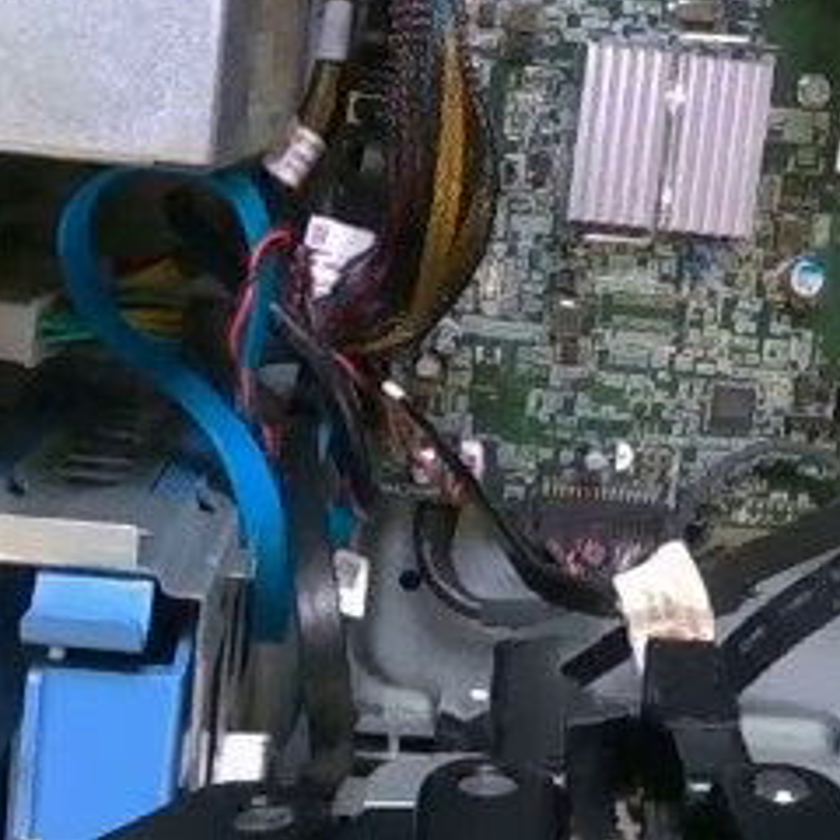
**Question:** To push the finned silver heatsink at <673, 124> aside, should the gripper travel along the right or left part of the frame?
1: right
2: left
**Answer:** 1: right

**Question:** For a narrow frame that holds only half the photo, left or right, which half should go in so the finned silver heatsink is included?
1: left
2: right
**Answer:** 2: right

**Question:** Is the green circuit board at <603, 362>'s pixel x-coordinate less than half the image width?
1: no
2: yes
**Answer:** 1: no

